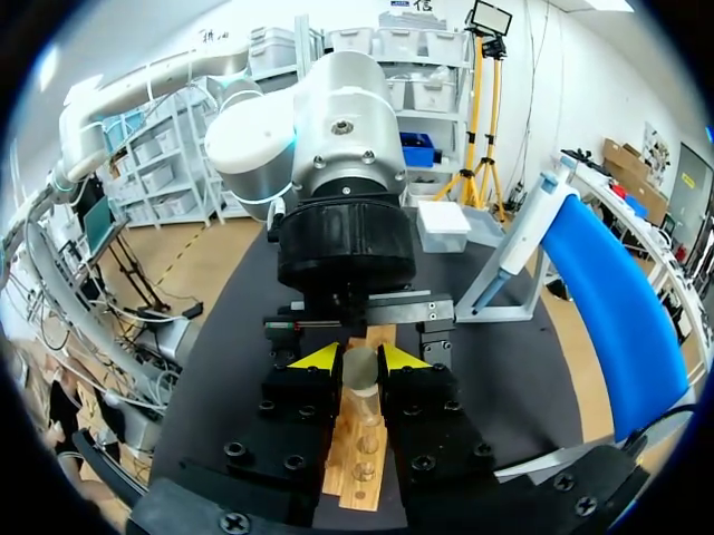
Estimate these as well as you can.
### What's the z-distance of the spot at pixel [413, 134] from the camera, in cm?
188.4 centimetres.

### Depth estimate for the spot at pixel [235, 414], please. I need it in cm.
26.1 centimetres.

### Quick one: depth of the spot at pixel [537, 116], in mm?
1533 millimetres.

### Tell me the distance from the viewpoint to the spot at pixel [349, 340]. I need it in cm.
34.9 centimetres.

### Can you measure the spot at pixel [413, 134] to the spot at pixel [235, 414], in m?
2.225 metres.

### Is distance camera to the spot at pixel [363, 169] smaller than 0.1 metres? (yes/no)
No.

